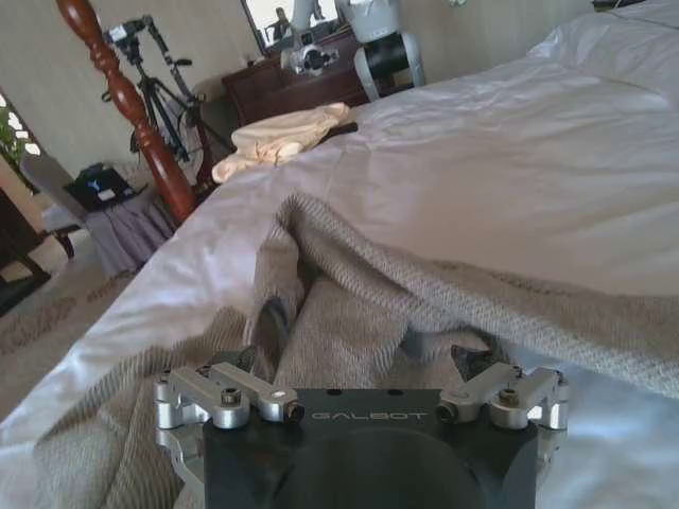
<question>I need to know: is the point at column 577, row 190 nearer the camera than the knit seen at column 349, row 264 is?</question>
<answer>No.</answer>
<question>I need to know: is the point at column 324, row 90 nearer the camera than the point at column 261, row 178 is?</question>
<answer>No.</answer>
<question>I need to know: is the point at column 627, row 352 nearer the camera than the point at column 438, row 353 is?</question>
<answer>Yes.</answer>
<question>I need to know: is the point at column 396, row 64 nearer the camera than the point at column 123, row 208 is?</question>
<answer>Yes.</answer>
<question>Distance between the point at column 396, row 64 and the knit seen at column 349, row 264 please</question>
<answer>159.0 cm.</answer>
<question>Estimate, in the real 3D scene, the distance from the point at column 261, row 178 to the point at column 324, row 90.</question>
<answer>208.6 cm.</answer>
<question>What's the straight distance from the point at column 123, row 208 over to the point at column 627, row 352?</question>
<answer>285.1 cm.</answer>
